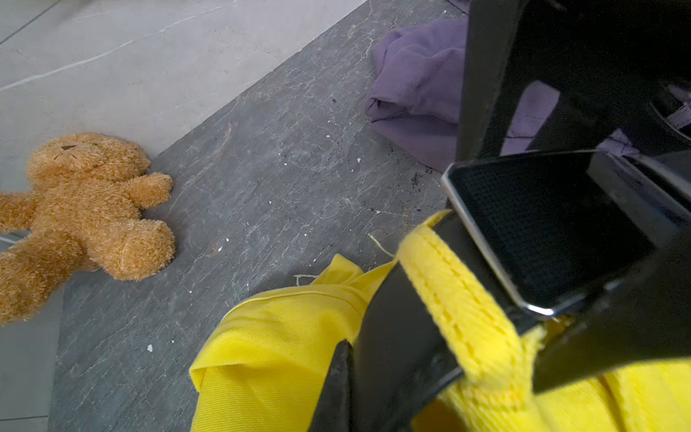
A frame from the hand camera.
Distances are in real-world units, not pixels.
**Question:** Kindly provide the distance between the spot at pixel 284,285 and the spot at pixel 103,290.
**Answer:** 30 cm.

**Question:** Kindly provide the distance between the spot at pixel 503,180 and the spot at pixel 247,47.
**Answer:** 55 cm.

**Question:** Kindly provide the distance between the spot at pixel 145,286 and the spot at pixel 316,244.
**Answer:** 26 cm.

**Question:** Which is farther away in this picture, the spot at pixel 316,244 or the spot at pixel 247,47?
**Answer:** The spot at pixel 247,47.

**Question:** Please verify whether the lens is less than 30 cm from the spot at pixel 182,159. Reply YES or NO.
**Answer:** NO.

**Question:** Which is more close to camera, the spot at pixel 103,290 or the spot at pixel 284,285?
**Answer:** The spot at pixel 284,285.

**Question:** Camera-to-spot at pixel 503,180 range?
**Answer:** 7 cm.

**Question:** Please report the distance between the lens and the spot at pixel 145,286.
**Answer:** 43 cm.

